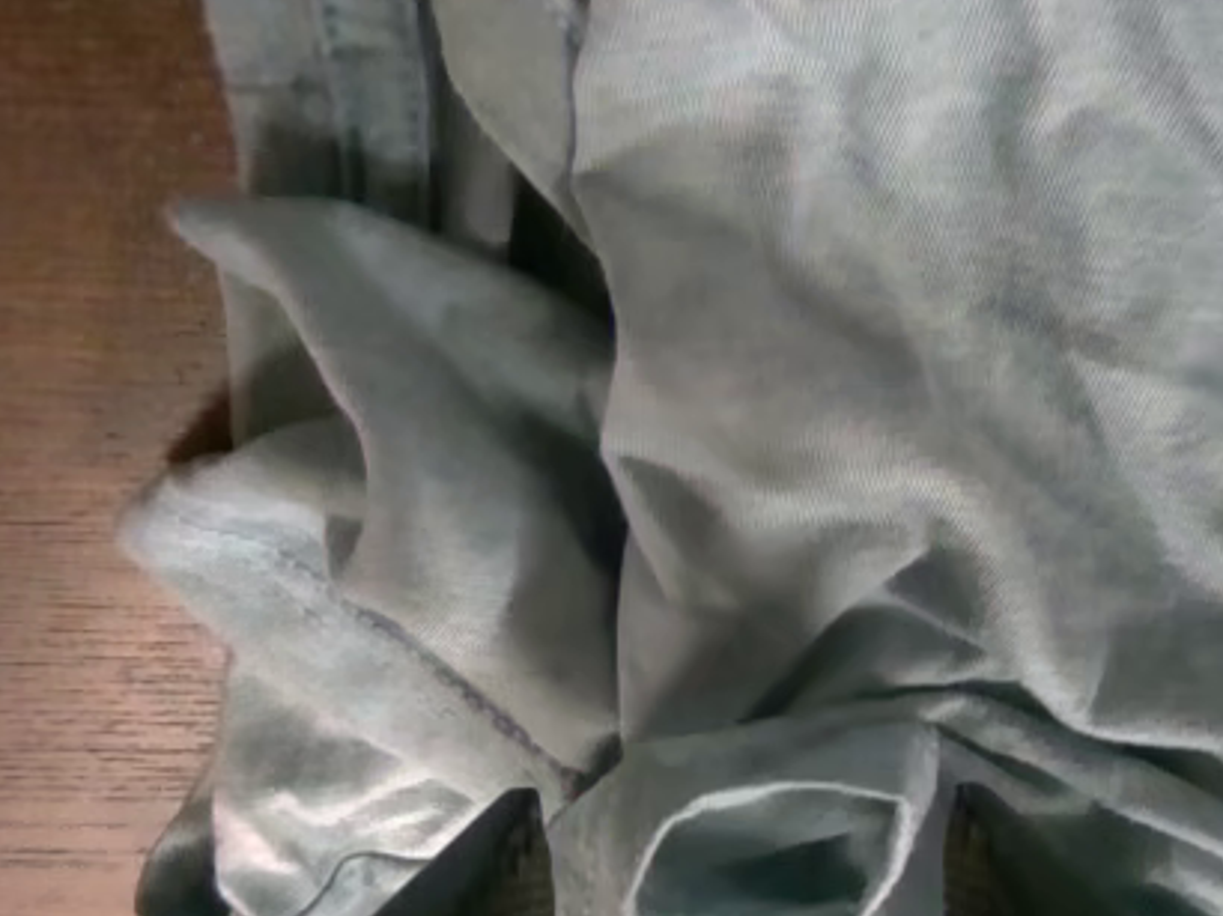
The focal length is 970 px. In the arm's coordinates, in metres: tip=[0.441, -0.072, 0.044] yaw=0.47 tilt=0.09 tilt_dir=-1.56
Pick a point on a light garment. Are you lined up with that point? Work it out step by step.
Light garment: at (1114, 472)
Where the gripper would land: (758, 631)
Gap right in the image ≈ 0.044 m
Gap up in the image ≈ 0.019 m
Image right, in the arm's axes = (cos(yaw), sin(yaw)) = (cos(0.47), sin(0.47)) = (0.892, 0.453)
Image up, in the arm's axes = (-sin(yaw), cos(yaw)) = (-0.453, 0.892)
Move = gap right · image right + gap up · image up = 0.044 · (0.892, 0.453) + 0.019 · (-0.453, 0.892) = (0.031, 0.037) m
Target = tip + move = (0.441, -0.072) + (0.031, 0.037) = (0.472, -0.035) m
Distance to move = √(0.031² + 0.037²) = 0.048 m
Lined up (within 0.02 m)? 0.048 ≥ 0.02, so no
